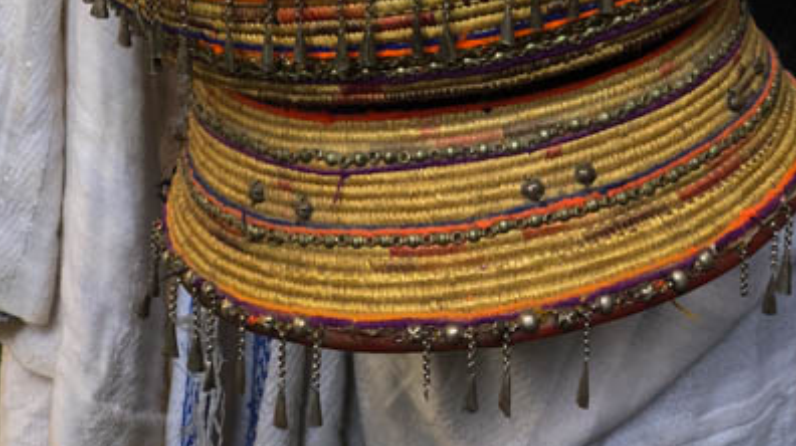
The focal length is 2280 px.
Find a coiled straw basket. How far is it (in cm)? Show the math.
Pixel: (461, 47)
Edges: (123, 41), (756, 35)
Size in pixels = √((756 - 123)² + (41 - 35)²) = 633 px
Physical size ≈ 24.6 cm
Depth = focal length · physical size / size in pixels = 2280 · 24.6 / 633 = 88.6 cm
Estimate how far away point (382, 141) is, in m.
0.886
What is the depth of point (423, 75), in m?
0.856
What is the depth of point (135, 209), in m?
1.242
